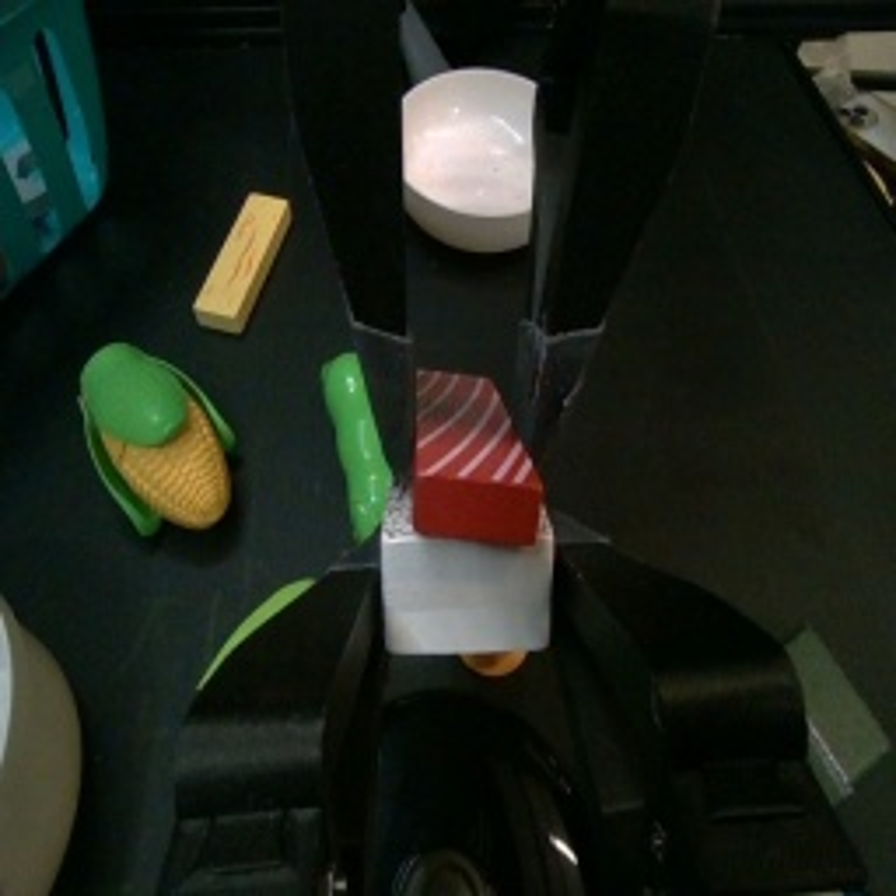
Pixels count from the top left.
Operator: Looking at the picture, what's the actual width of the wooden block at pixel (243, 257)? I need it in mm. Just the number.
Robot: 28
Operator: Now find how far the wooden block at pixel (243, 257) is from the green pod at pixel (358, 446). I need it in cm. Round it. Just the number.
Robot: 13
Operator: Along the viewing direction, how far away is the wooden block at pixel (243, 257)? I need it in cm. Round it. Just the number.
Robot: 30
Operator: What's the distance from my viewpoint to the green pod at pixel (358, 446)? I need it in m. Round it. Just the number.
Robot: 0.23
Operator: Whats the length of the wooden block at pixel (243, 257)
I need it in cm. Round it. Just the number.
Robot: 8
